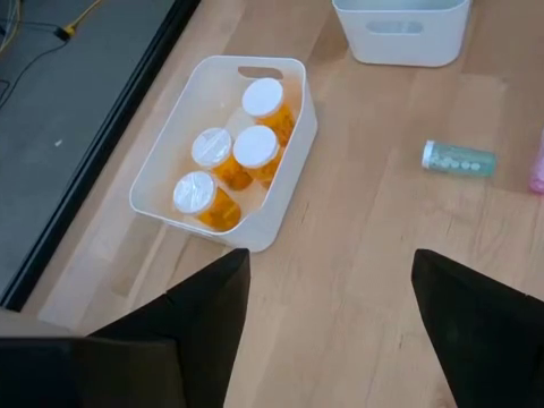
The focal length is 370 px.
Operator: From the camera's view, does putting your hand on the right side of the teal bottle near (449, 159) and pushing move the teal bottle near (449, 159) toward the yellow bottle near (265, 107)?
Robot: yes
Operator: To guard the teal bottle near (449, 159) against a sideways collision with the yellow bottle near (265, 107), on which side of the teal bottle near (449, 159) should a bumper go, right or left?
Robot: left
